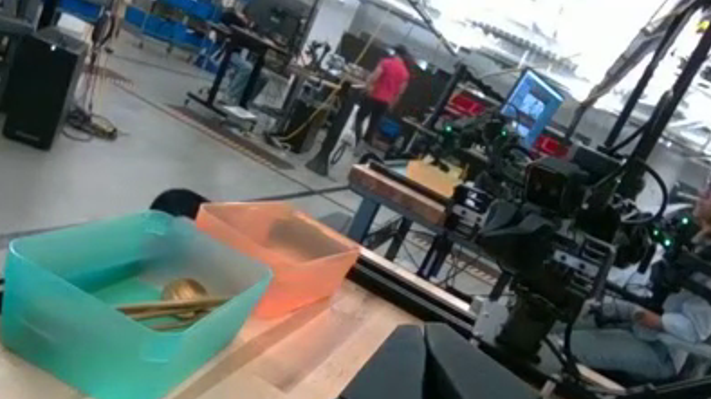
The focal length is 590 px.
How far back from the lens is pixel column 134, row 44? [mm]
5874 mm.
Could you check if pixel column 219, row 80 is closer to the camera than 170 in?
No.
